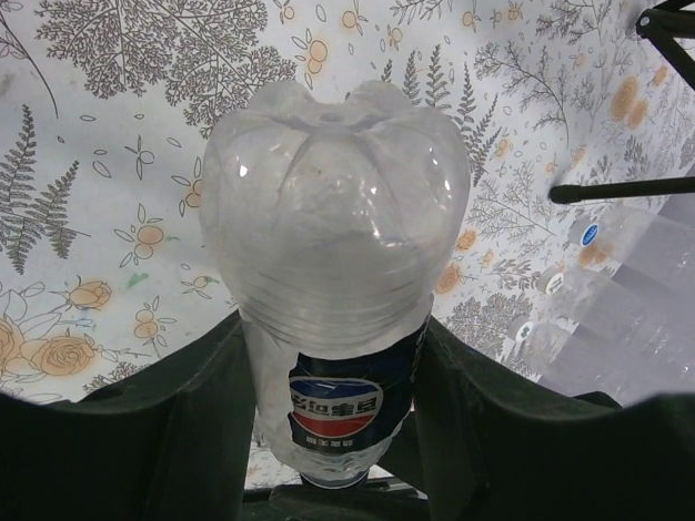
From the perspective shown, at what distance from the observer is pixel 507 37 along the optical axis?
298 mm

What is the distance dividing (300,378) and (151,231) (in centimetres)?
15.0

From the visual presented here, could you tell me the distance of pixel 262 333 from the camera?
11.4 centimetres

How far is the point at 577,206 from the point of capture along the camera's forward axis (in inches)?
17.97

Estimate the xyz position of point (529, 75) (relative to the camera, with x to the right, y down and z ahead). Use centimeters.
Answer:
(13.6, -13.8, 32.7)

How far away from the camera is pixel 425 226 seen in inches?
3.78

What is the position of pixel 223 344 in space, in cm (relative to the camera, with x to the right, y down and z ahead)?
(-3.0, 2.0, 10.5)

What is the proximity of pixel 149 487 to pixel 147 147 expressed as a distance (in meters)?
0.180

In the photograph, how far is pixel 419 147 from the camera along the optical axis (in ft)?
0.316

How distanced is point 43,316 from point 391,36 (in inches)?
9.50

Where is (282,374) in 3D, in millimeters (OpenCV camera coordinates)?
(-18, 31, 119)

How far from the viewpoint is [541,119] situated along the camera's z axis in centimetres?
35.8

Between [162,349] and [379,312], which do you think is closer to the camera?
[379,312]

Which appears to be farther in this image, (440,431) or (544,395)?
(440,431)

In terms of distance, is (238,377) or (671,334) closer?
(238,377)

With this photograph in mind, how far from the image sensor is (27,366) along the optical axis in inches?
8.77

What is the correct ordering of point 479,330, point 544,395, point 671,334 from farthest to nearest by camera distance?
point 671,334 > point 479,330 > point 544,395

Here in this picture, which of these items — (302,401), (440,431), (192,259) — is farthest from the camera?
(192,259)

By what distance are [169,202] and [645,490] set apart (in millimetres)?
227

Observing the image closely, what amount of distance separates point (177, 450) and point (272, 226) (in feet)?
0.150

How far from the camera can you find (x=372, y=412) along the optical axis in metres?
0.126

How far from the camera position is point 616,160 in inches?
17.92

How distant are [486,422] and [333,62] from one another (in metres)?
0.220
